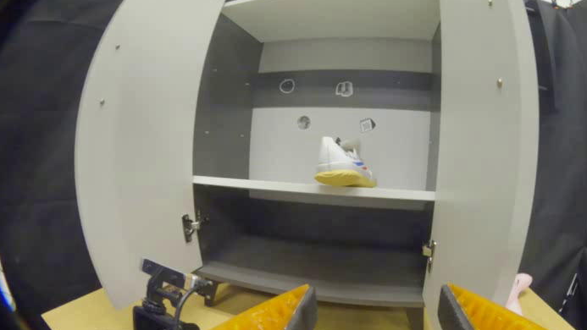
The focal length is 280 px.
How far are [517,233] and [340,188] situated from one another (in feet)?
0.967

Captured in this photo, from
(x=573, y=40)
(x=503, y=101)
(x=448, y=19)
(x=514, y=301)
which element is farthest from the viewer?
(x=573, y=40)

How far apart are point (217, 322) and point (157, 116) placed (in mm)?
459

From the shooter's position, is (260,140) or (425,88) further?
(260,140)

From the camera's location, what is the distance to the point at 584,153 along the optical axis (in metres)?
0.603

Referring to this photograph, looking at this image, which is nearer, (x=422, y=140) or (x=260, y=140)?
(x=422, y=140)

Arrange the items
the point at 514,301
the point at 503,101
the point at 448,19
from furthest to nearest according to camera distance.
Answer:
the point at 514,301, the point at 448,19, the point at 503,101

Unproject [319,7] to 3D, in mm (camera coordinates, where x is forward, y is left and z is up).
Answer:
(532, -28, 415)

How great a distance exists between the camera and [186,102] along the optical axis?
1.627 feet

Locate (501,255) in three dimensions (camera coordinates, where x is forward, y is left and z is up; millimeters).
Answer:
(138, -140, -72)

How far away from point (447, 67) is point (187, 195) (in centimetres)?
52.3

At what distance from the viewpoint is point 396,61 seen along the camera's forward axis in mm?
650

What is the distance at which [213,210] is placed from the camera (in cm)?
59.7

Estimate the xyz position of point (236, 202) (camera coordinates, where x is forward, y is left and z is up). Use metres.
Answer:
(0.694, 0.152, -0.106)

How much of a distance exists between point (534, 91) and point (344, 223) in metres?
0.588

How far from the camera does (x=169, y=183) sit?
1.522 feet

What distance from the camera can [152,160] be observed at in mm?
422

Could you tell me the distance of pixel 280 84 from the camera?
768 mm

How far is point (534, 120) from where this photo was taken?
12.4cm

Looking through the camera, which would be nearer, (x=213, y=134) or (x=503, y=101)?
(x=503, y=101)

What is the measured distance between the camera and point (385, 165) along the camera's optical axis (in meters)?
0.668

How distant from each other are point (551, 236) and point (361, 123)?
0.938 m

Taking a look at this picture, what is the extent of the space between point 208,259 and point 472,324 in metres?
0.567
